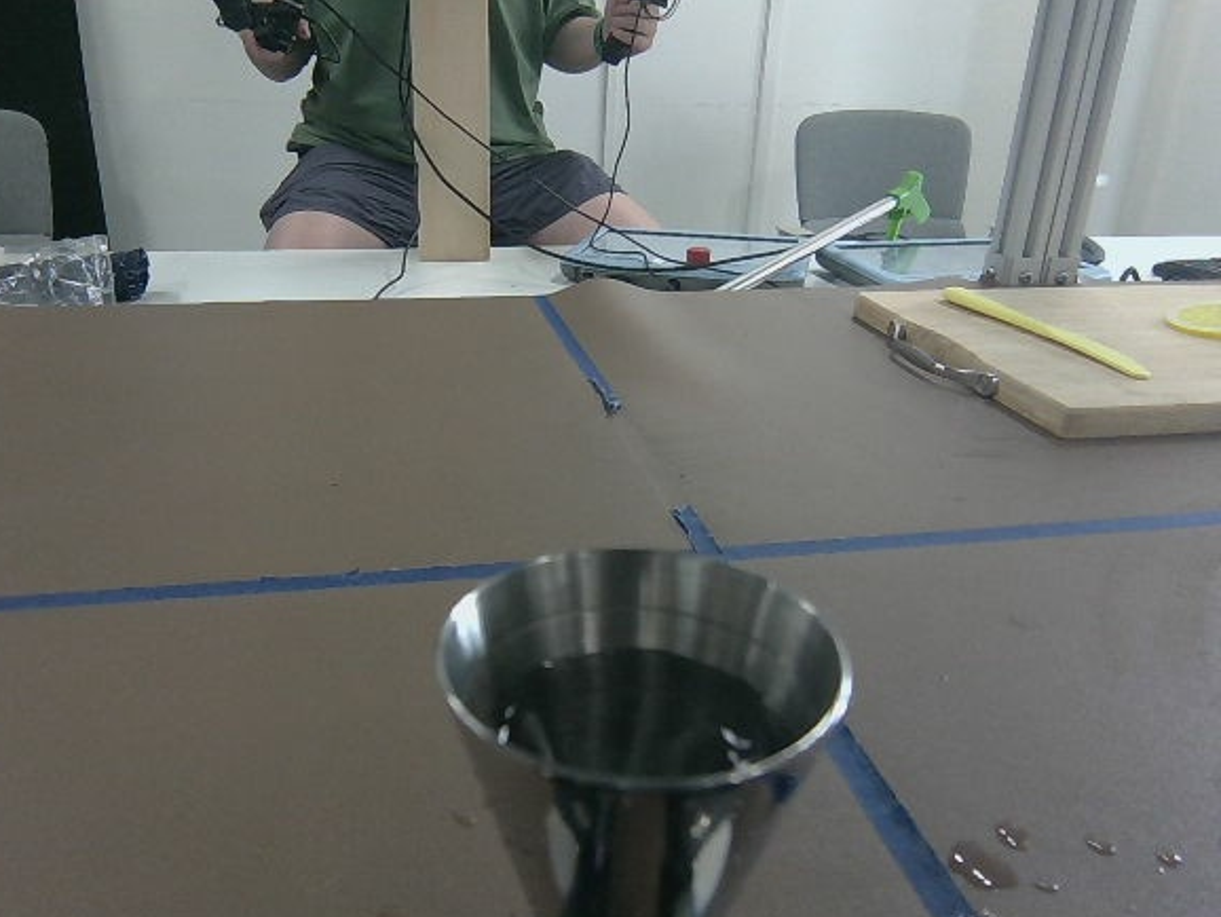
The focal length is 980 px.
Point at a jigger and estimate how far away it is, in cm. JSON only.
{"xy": [645, 700], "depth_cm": 17.0}
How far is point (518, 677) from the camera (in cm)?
16.9
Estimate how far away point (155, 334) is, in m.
0.628
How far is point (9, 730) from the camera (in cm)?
27.8
